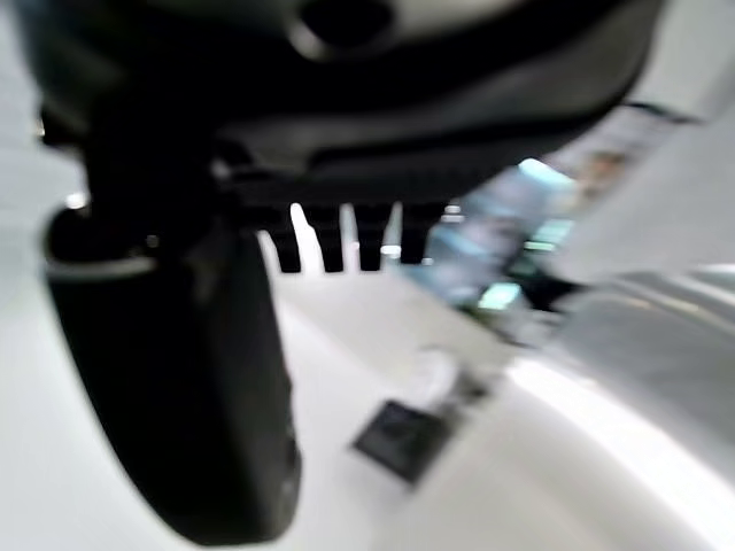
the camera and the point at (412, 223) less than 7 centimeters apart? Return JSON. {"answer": false}
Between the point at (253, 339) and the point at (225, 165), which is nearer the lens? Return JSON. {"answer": "point at (225, 165)"}
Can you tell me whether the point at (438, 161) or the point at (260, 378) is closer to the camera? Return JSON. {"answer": "point at (438, 161)"}
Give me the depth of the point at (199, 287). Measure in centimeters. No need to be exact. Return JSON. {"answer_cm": 7}
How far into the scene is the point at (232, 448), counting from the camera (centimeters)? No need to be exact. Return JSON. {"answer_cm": 8}
